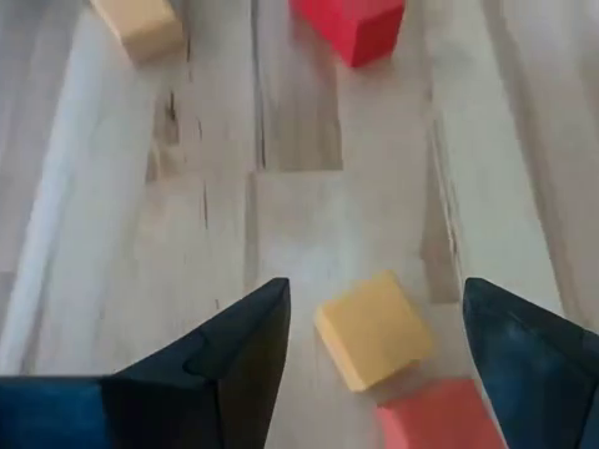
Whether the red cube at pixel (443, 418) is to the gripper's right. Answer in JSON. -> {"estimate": true}
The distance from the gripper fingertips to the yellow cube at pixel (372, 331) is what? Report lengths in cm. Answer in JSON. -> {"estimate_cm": 3.0}
